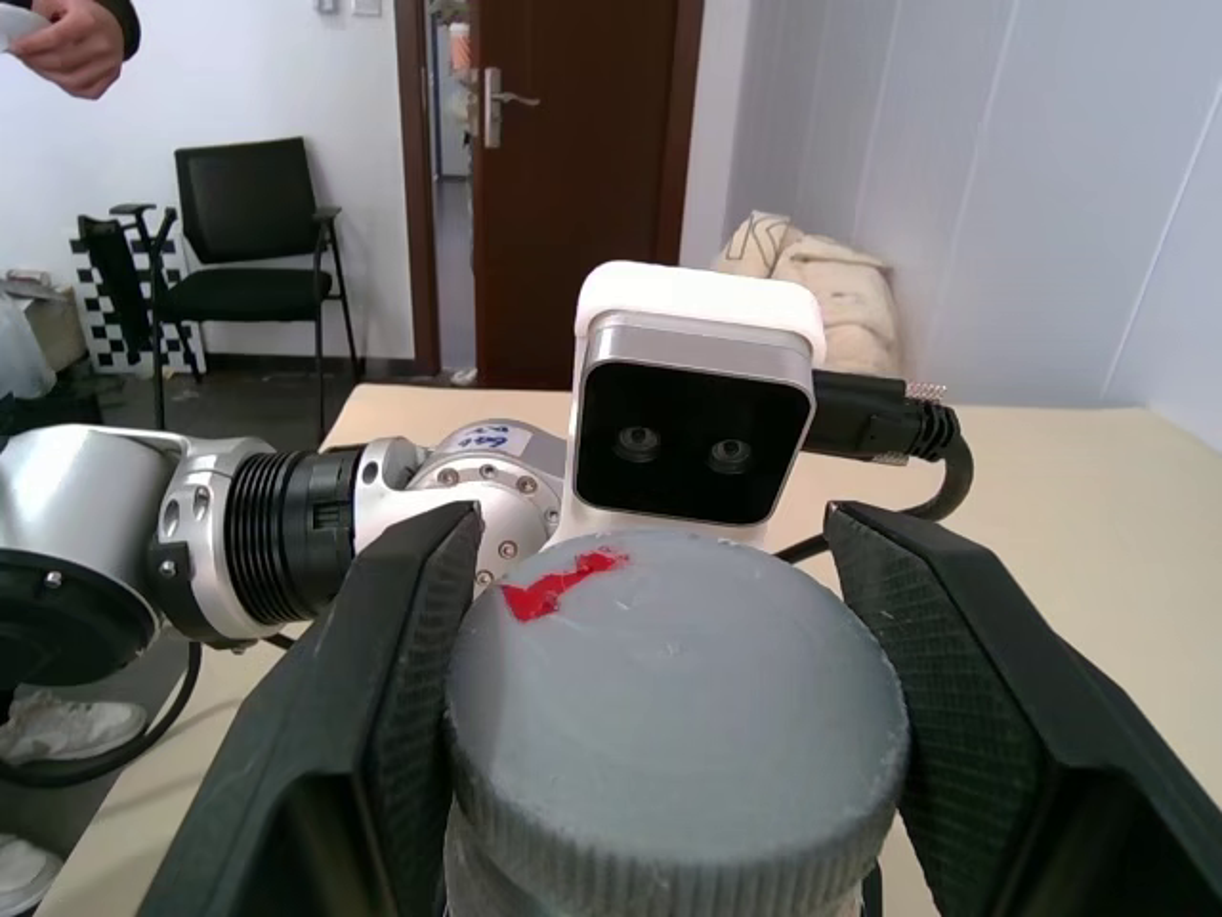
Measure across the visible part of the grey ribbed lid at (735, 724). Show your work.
Real size ≈ 4.4 cm
Edges: (449, 724), (905, 724)
Size in the image = 905 - 449 = 456 px
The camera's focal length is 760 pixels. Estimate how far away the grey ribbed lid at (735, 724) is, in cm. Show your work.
Depth = focal length × real size / size in the image = 760 × 4.4 / 456 = 7.3 cm
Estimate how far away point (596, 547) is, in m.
0.093
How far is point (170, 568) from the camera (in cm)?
22.8
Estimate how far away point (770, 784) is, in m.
0.067
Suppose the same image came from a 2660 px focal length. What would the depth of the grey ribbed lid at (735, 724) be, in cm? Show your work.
Depth = focal length × real size / size in the image = 2660 × 4.4 / 456 = 25.7 cm
